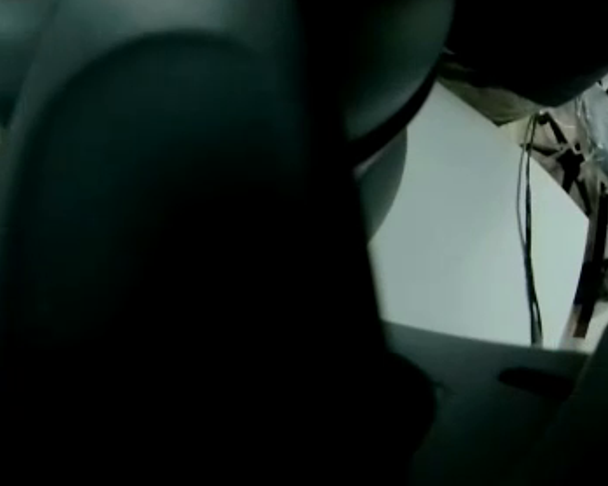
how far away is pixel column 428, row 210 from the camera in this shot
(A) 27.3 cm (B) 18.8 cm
(A) 27.3 cm
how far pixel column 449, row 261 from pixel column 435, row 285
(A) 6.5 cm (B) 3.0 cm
(B) 3.0 cm
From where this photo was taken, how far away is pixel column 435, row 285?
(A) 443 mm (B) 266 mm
(B) 266 mm
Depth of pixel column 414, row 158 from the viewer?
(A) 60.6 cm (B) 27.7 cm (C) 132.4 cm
(B) 27.7 cm
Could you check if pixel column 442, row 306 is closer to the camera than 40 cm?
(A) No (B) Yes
(B) Yes
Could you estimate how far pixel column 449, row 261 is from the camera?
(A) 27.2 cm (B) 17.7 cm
(A) 27.2 cm
